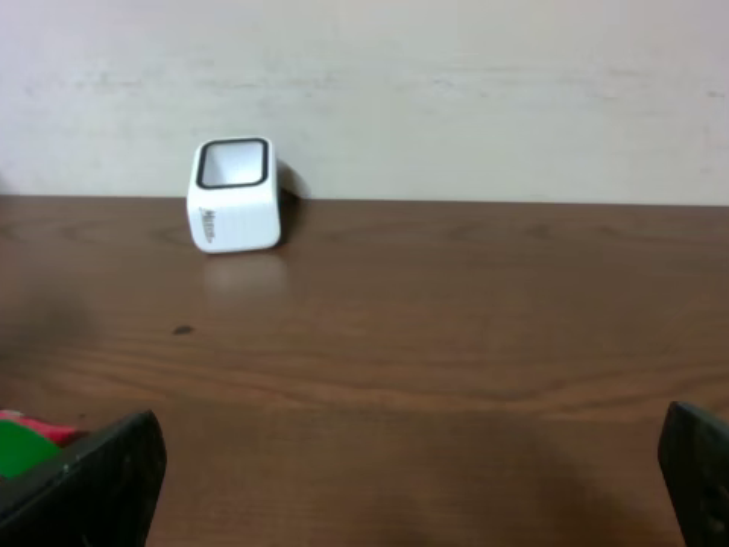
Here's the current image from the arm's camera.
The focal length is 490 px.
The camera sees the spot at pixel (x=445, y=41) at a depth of 20.1 in.
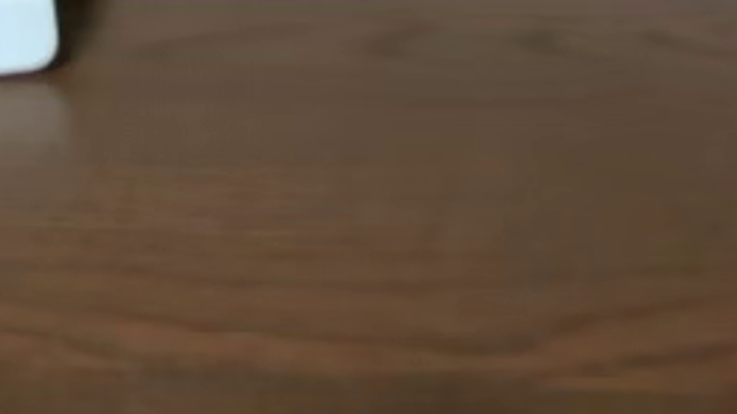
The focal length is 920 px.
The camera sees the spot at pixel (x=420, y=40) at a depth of 21.2 in.
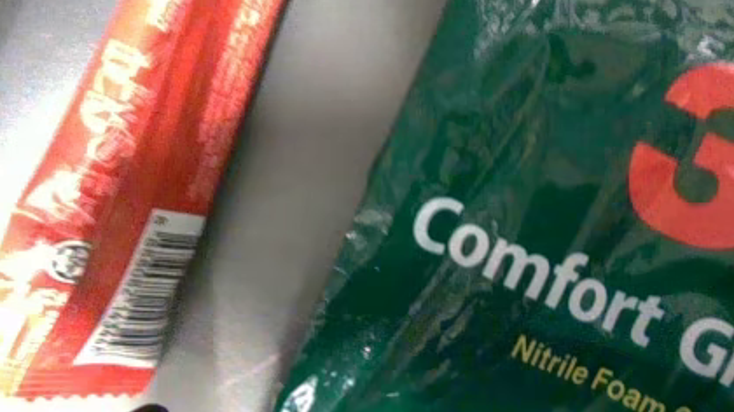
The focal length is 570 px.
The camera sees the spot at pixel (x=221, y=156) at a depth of 4.3 in.
